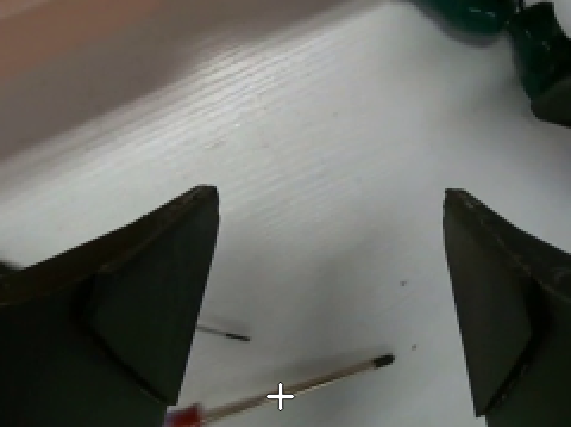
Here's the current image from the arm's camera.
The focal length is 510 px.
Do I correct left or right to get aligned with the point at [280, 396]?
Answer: Left
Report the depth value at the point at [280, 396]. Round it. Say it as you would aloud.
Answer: Twenty-five centimetres
